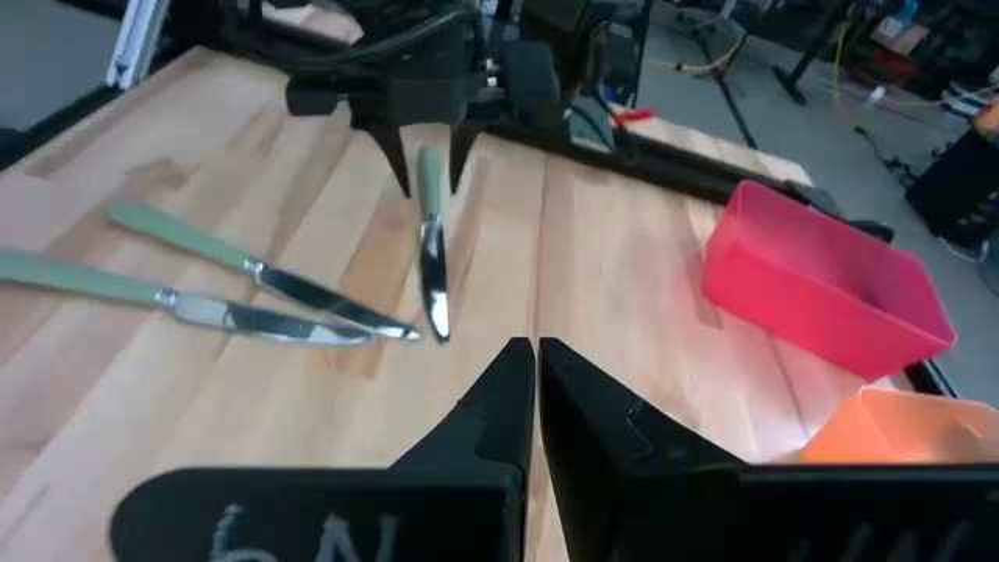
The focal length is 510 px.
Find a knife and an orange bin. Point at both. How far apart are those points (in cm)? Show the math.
Knife: at (141, 217), depth ≈ 33.6 cm
Orange bin: at (868, 430), depth ≈ 30.2 cm
Gap across the image ≈ 47.6 cm
Depth gap = 33.6 − 30.2 = 3.4 cm
Total distance = √(gap across the image² + depth gap²) = √(47.6² + 3.4²) = 47.7 cm
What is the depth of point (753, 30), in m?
4.327
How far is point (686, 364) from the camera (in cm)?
38.8
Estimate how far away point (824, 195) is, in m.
0.634
